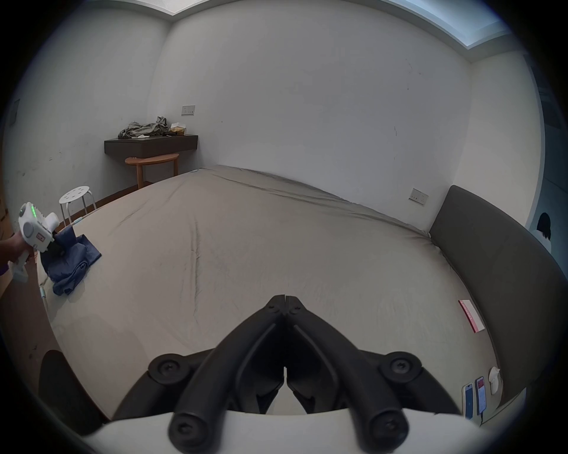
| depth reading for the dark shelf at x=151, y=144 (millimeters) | 866 |
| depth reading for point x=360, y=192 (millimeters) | 1214 |
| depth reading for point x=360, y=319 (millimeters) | 374 |
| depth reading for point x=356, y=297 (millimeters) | 439 |
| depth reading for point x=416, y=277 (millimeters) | 575 |
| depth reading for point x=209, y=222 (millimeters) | 603 |
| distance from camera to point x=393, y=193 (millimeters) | 1136 |
